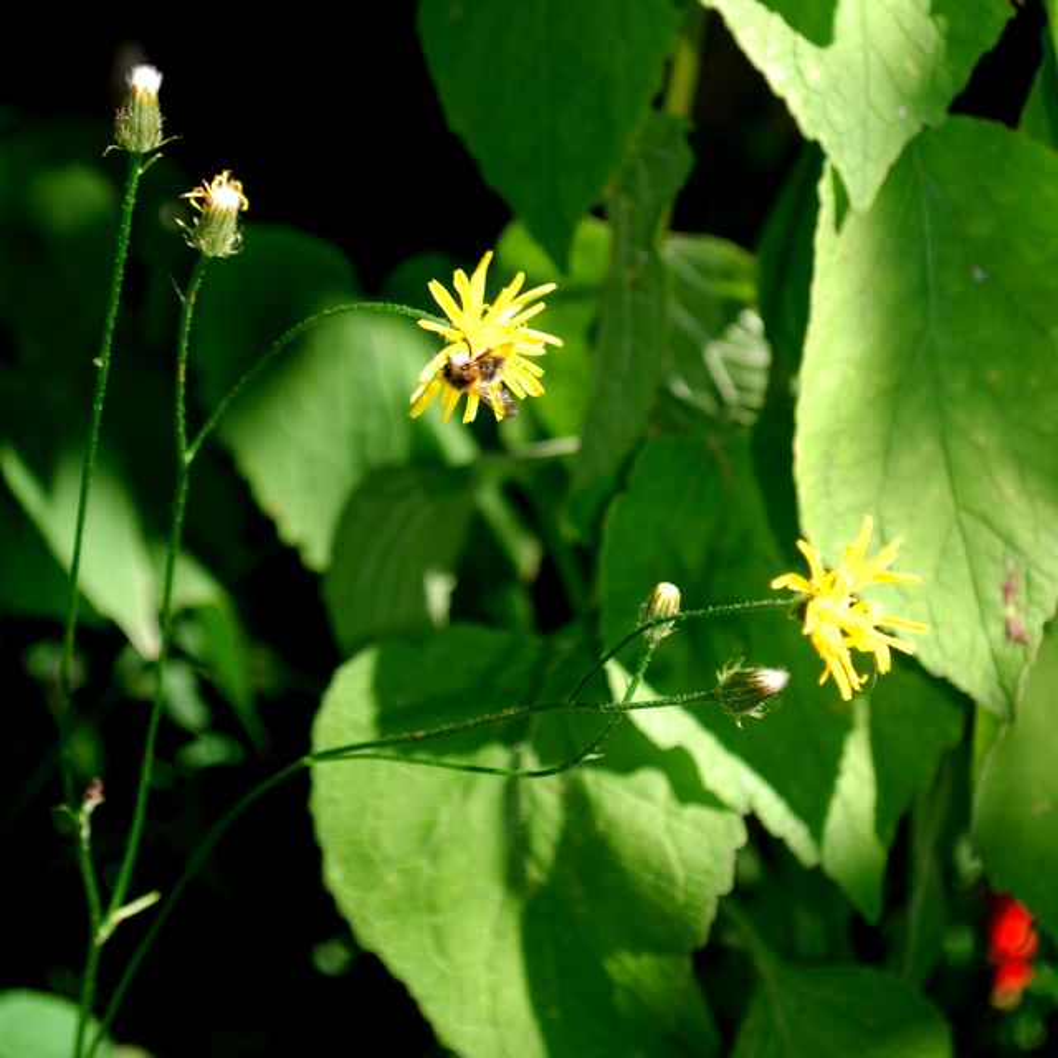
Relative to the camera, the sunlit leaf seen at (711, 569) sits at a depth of 19.0 in.
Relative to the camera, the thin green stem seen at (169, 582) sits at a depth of 15.7 in.
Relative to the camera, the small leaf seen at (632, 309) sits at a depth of 19.1 in.
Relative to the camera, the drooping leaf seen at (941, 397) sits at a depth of 17.5 in.
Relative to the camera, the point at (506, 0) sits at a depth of 17.9 in.
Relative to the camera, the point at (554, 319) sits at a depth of 22.2 in.
